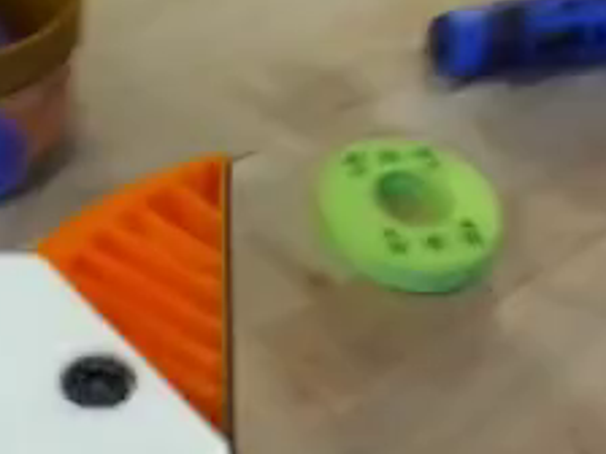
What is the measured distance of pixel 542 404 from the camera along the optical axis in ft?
1.447

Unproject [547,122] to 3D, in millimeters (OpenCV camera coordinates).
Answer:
(141, -61, 580)

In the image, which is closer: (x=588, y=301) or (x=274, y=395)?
(x=274, y=395)

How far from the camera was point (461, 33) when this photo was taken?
0.570 m

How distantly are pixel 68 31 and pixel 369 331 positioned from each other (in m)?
0.187

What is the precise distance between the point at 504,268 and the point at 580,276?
38 millimetres

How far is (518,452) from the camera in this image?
42.2 cm

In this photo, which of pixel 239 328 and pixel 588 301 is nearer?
pixel 239 328

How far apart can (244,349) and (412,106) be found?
204 millimetres

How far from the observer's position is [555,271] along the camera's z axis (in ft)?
1.630

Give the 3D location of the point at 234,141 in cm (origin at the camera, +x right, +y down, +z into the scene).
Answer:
(-3.7, -4.5, 51.7)

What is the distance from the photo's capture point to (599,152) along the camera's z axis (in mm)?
568

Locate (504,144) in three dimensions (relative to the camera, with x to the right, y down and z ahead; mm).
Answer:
(112, -47, 558)

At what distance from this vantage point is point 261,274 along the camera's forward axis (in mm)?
458

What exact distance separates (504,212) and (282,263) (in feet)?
0.418

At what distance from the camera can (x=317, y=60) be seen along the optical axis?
0.581 meters

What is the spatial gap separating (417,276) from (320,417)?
0.278 feet

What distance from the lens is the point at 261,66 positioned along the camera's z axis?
1.859 feet

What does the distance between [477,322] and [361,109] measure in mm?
150

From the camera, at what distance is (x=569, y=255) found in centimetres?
50.6
